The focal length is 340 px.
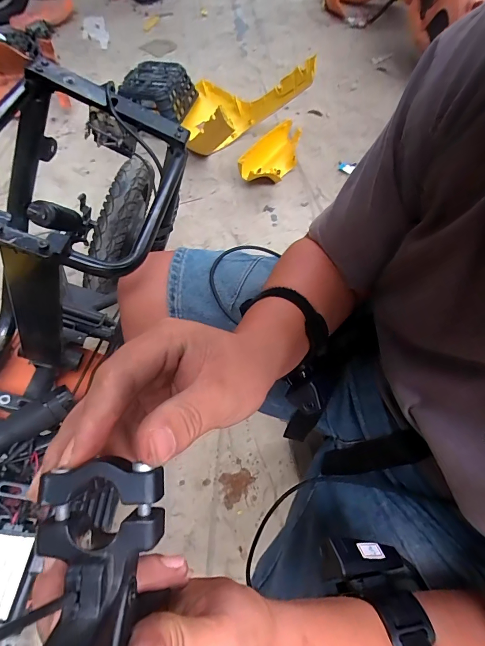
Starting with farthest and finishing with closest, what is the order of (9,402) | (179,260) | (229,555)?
1. (229,555)
2. (9,402)
3. (179,260)

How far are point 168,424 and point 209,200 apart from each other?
1.181 m

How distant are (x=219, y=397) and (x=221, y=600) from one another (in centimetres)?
10.5

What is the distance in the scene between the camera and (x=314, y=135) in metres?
1.414

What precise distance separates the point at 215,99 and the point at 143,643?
176.8 cm

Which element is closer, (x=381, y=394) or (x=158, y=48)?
(x=381, y=394)

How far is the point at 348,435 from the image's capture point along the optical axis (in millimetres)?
445

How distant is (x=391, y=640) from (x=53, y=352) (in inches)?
22.85

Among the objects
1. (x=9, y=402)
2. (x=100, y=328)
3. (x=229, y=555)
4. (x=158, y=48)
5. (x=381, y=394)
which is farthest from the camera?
(x=158, y=48)

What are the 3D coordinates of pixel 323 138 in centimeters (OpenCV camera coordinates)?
(33.0, -75.3, 140.3)

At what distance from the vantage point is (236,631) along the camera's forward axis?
0.165 m

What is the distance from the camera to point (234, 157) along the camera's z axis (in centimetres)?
134.4

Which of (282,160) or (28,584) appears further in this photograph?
(282,160)

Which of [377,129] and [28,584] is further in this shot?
[377,129]

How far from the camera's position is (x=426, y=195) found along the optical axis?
0.849ft

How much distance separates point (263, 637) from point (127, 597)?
85mm

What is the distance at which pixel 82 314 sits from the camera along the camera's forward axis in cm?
67.1

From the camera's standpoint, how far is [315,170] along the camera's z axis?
51.99 inches

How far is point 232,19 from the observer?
199.7cm

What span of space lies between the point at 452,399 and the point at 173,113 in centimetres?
143.2

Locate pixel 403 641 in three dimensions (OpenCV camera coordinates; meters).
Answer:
(0.110, 0.218, 0.235)

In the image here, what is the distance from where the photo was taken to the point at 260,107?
4.191 feet

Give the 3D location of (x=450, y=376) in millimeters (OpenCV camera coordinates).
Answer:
(165, 42, 272)
